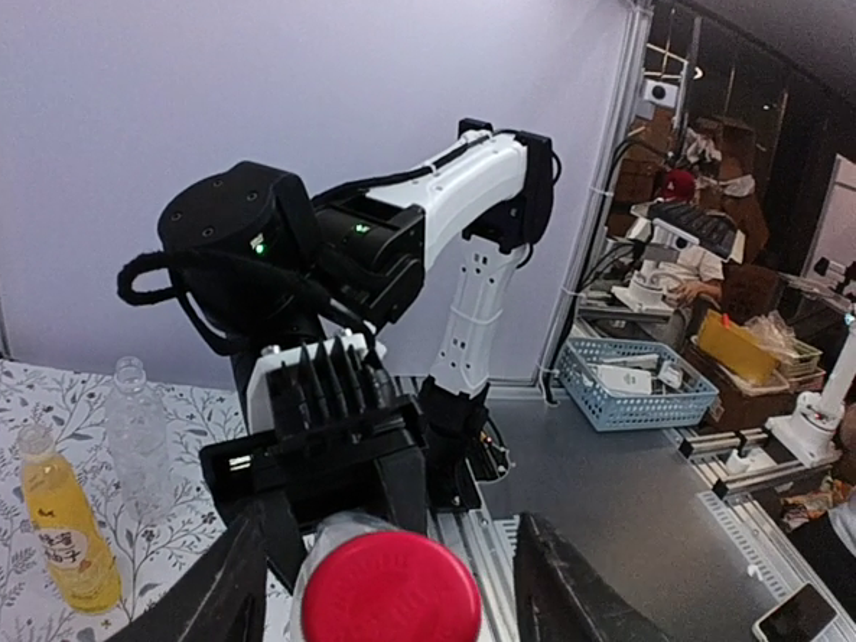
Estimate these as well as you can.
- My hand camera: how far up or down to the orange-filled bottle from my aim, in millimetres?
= down 255
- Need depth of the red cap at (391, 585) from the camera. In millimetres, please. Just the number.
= 66
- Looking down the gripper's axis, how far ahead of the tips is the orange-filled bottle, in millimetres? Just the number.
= 129
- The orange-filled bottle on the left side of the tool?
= yes
